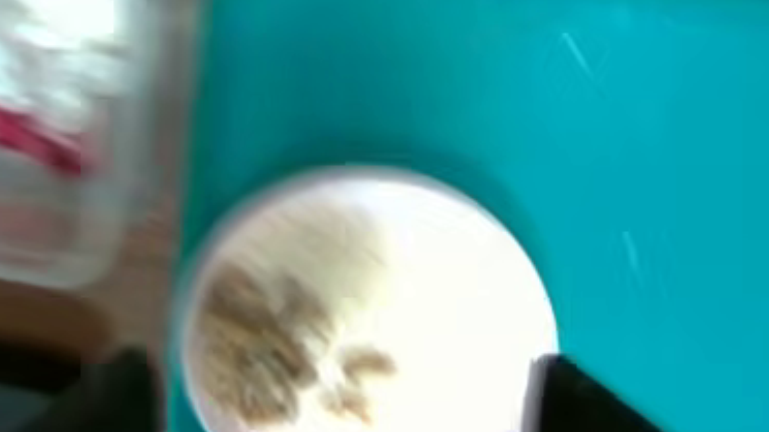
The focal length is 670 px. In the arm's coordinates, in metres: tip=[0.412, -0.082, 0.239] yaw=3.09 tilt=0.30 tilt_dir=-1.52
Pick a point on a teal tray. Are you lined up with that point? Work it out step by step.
Teal tray: pixel (720, 129)
Going straight down, the gripper lands at: (359, 132)
Error right in the image ≈ 0.175 m
Error up in the image ≈ 0.005 m
Image right, in the arm's axes = (cos(yaw), sin(yaw)) = (cos(3.09), sin(3.09)) = (-0.999, 0.052)
Image up, in the arm's axes = (-sin(yaw), cos(yaw)) = (-0.052, -0.999)
Move = error right × image right + error up × image up = 0.175 × (-0.999, 0.052) + 0.005 × (-0.052, -0.999) = (-0.175, 0.004) m
New position = tip + move = (0.412, -0.082) + (-0.175, 0.004) = (0.237, -0.078) m
Distance to move = √((-0.175)² + 0.004²) = 0.175 m
Lined up (within 0.02 m)? 0.175 ≥ 0.02, so no
